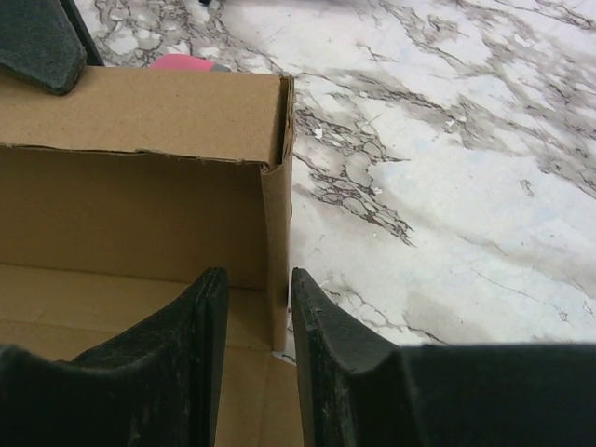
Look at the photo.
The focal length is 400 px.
Report the depth value at the spot at (455, 277).
(A) 7 cm
(B) 21 cm
(C) 12 cm
(D) 4 cm
Answer: (B)
So how far away from us is the spot at (554, 235) in this picture?
(A) 74 cm
(B) 23 cm
(C) 41 cm
Answer: (B)
Report the depth value at the spot at (550, 47).
(A) 20 cm
(B) 31 cm
(C) 48 cm
Answer: (B)
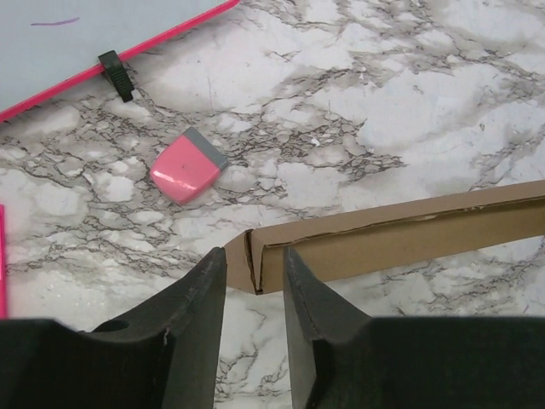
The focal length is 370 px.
Report the depth value at the spot at (2, 193).
(A) 18 cm
(B) 27 cm
Answer: (B)
So how far away from us is the spot at (429, 48) in this picture?
(A) 80 cm
(B) 9 cm
(C) 38 cm
(D) 19 cm
Answer: (C)
Report the depth value at the spot at (329, 225).
(A) 28 cm
(B) 19 cm
Answer: (B)
